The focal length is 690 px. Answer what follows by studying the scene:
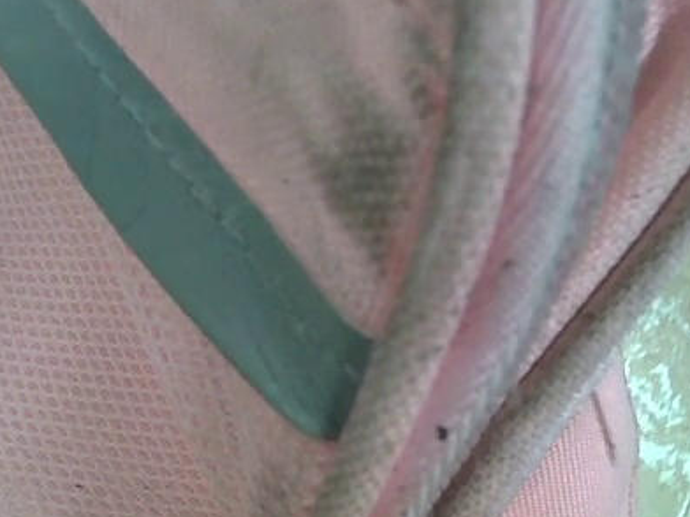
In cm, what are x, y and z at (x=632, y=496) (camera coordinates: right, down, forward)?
(8.4, 7.0, 19.6)

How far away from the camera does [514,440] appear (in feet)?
0.208

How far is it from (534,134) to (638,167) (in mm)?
11

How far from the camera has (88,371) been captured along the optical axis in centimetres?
11.6

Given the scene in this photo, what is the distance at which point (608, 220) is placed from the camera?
0.063 meters

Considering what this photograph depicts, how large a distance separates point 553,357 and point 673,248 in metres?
0.015

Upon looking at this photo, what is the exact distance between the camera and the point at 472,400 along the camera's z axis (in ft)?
0.201

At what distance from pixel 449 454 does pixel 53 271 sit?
3.34 inches

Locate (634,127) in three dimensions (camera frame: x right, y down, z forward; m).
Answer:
(0.026, -0.012, 0.063)

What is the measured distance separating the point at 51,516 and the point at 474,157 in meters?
0.097

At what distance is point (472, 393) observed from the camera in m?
0.061

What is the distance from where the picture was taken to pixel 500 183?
0.193 feet

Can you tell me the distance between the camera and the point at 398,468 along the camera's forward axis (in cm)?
6.2

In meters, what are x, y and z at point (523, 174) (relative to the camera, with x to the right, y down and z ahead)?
(0.015, -0.007, 0.060)

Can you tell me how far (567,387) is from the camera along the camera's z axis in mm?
63

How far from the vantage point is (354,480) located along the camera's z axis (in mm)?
62

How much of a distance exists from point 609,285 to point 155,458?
0.269ft

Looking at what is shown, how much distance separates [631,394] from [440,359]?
0.169m
